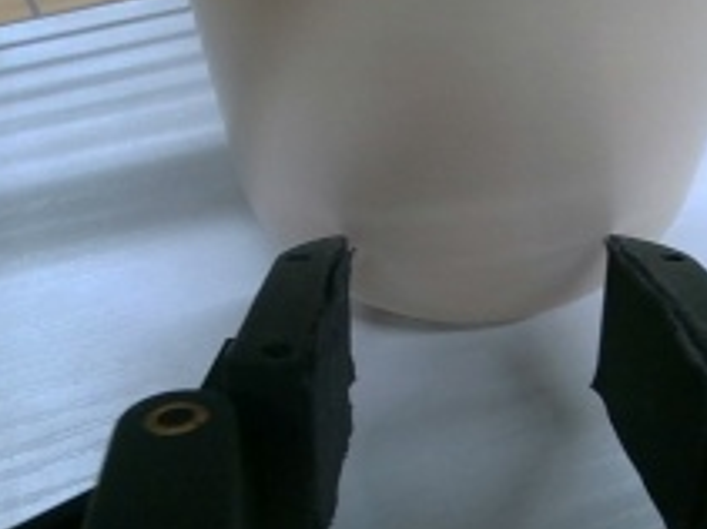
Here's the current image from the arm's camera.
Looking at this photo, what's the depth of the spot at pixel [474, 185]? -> The scene depth at the spot at pixel [474, 185] is 9.9 cm.
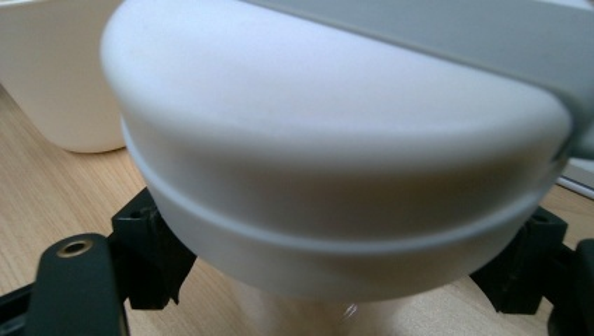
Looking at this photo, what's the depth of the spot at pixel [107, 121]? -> The scene depth at the spot at pixel [107, 121] is 18.2 cm.
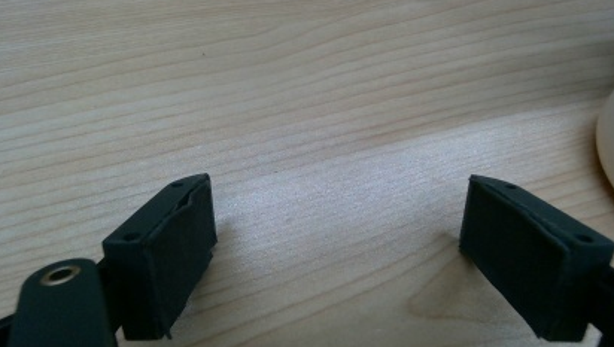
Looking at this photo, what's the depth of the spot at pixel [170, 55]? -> The scene depth at the spot at pixel [170, 55] is 14.2 cm.
